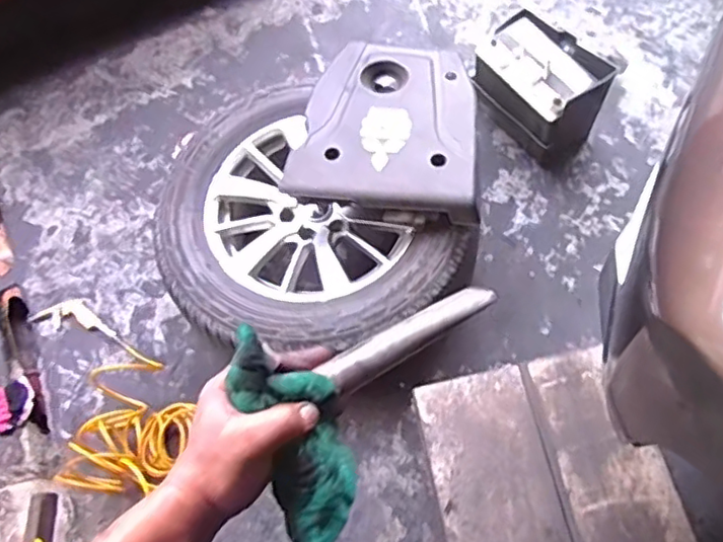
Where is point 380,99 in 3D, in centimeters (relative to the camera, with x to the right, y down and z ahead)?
(4.4, -38.3, 141.4)

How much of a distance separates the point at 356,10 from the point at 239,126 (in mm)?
704

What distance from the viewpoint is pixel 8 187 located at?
6.014 ft

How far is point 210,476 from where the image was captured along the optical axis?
1.475 ft

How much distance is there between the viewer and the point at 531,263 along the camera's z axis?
1.570m

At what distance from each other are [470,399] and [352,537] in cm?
44.1

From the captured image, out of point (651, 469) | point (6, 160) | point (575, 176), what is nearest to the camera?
point (651, 469)

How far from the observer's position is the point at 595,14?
1.861 m

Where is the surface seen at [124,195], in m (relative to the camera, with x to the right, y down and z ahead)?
(-0.649, -0.210, 1.806)

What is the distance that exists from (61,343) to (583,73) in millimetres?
1423

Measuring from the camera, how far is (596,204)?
160.3cm

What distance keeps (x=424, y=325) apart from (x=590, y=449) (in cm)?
66.6

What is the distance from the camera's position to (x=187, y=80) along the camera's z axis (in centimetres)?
194.3

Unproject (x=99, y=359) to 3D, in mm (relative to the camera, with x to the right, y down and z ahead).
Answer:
(-616, 208, 1568)

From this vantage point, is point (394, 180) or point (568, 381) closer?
point (568, 381)

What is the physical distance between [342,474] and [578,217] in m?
1.295

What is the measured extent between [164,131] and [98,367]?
0.714 m

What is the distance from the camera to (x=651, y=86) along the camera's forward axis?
5.674ft

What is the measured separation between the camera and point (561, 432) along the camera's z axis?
1096 mm

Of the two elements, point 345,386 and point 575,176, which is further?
point 575,176

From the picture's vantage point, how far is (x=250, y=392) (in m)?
0.464

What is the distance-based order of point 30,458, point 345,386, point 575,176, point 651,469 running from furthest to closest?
point 575,176
point 30,458
point 651,469
point 345,386

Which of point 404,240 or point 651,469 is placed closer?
point 651,469
